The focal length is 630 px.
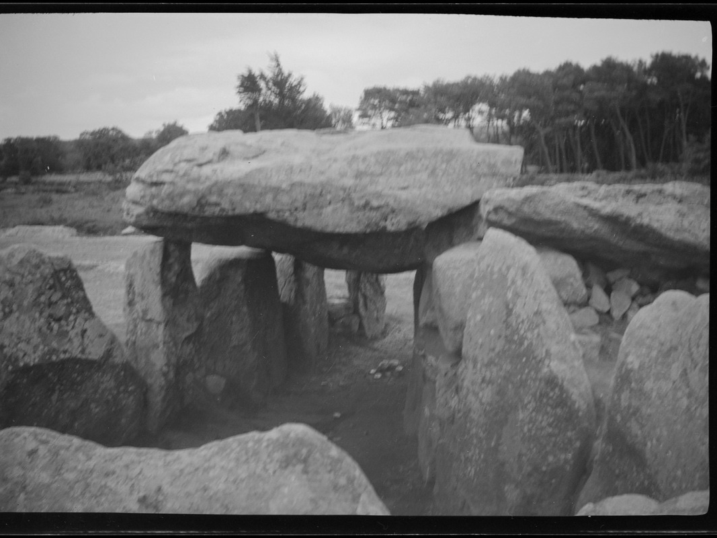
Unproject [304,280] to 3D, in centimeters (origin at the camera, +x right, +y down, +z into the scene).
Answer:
(-48, 11, 566)

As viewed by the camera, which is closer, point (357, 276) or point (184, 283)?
point (184, 283)

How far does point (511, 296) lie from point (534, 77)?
138 cm

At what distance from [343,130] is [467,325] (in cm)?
145

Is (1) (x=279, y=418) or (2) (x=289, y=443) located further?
(1) (x=279, y=418)

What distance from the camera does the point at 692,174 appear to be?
371 centimetres

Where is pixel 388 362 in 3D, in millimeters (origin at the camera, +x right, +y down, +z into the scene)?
(241, 763, 5204)

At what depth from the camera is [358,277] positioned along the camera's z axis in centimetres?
676

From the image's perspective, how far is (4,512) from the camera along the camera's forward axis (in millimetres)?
3528

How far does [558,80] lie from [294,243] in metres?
1.98

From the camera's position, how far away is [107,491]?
3.23 meters

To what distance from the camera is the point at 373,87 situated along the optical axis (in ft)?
12.7

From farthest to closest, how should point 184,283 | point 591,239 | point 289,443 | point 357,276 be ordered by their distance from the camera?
point 357,276
point 184,283
point 591,239
point 289,443

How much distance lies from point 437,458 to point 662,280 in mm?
1727

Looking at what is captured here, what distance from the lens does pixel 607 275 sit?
3960mm

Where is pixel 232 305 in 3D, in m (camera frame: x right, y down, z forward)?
(-0.95, 0.28, 4.77)

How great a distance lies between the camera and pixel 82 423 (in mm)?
4063

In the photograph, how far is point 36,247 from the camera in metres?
3.98

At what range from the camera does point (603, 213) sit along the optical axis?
3810 mm

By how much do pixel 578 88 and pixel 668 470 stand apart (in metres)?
2.21

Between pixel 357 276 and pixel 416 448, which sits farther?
pixel 357 276

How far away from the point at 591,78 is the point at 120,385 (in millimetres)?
3620

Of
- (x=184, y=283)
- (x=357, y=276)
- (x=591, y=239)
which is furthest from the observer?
(x=357, y=276)
